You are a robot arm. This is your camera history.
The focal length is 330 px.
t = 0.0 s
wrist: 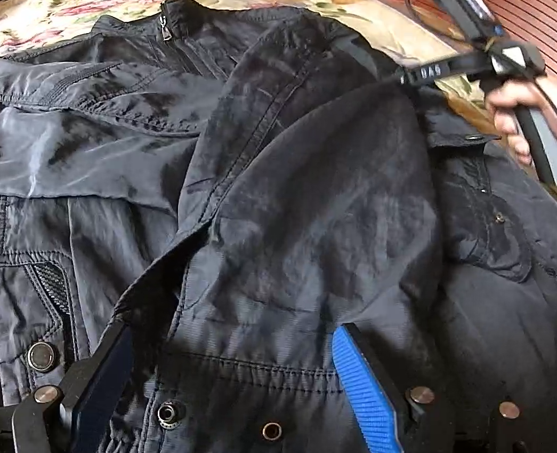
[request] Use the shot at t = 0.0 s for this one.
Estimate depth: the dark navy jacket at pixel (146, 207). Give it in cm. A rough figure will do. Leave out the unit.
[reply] 17
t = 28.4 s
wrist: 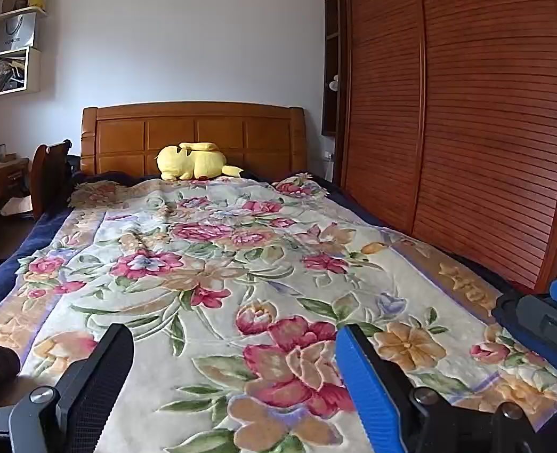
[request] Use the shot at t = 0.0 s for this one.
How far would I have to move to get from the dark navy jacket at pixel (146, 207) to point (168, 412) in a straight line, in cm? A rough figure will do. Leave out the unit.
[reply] 11
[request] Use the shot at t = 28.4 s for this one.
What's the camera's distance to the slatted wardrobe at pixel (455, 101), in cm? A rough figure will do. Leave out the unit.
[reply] 98
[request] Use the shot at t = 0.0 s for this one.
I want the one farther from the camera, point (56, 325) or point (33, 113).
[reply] point (33, 113)
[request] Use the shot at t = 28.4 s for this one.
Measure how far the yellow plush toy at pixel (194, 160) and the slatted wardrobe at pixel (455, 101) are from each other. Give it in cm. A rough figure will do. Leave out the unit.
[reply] 127
